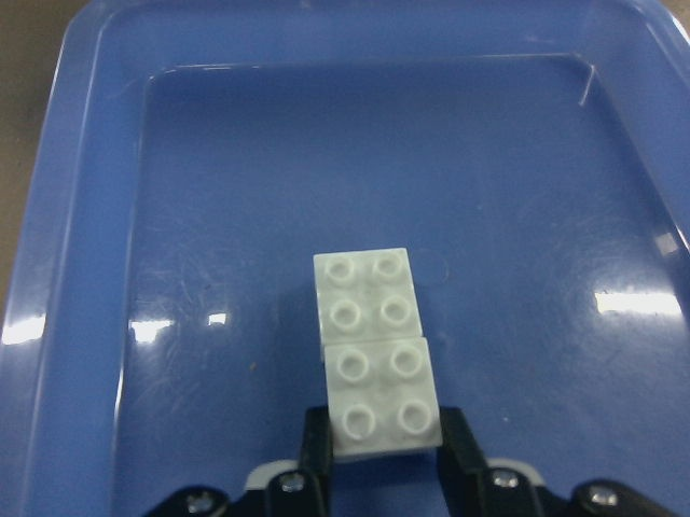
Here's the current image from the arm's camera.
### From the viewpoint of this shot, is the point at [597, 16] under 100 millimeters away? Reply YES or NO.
NO

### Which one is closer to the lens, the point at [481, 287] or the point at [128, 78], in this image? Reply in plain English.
Measured from the camera, the closer of the point at [481, 287] and the point at [128, 78] is the point at [481, 287].

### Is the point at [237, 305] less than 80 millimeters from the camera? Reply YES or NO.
NO

